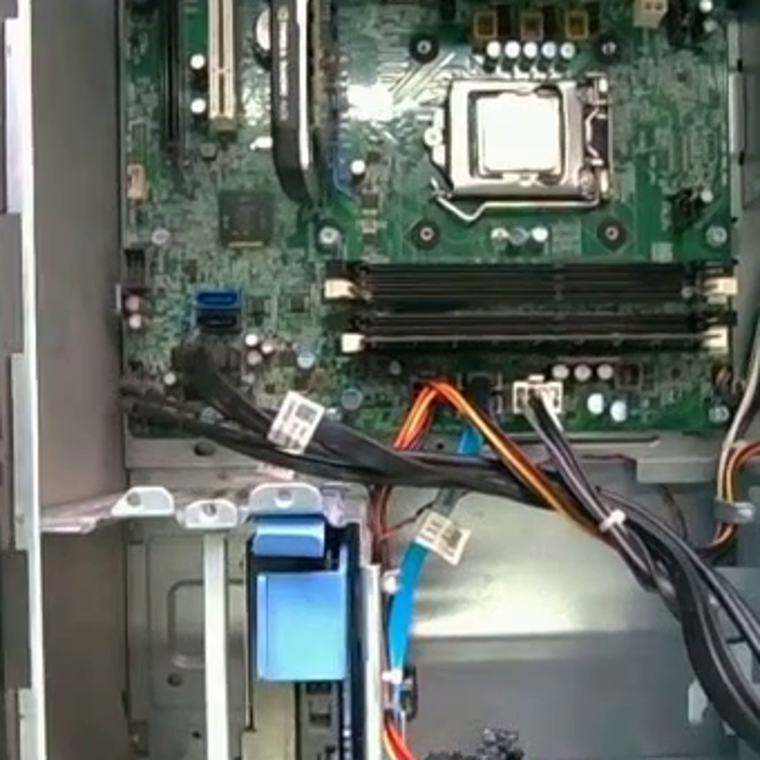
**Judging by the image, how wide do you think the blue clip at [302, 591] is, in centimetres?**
2.3 cm

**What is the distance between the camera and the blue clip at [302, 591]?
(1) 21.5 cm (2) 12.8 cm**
(1)

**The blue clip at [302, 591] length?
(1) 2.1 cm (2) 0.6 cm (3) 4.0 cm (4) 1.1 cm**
(3)

